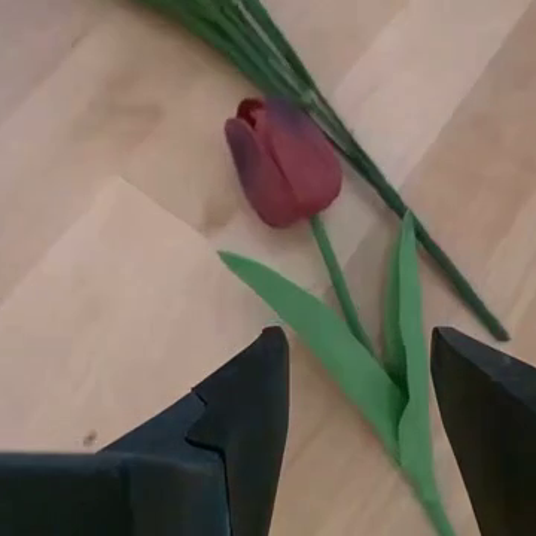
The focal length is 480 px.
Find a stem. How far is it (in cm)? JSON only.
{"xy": [337, 277], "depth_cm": 18.8}
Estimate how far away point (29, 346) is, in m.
0.175
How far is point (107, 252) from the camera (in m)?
0.184
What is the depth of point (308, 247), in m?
0.193
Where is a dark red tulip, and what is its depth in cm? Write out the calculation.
Position in the image: (285, 157)
Edge pixels: (260, 99), (307, 217)
Apparent size = √((307 - 260)² + (217 - 99)²) = 127 px
Actual size ≈ 4.4 cm
Distance from the camera = focal length · actual size / apparent size = 480 · 4.4 / 127 = 16.6 cm
